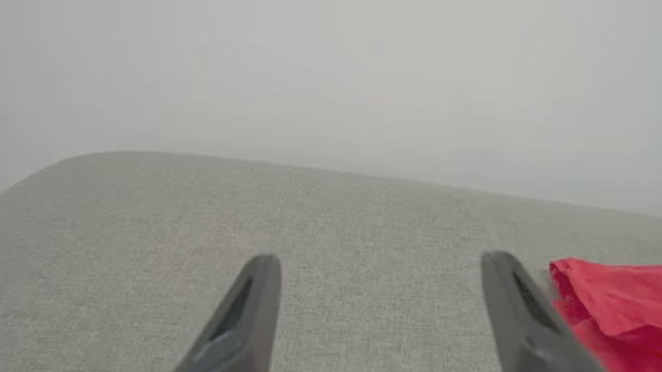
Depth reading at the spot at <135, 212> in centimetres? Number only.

40.8

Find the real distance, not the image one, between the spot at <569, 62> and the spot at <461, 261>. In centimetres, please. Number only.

35.6

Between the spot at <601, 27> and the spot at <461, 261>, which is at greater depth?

spot at <601, 27>

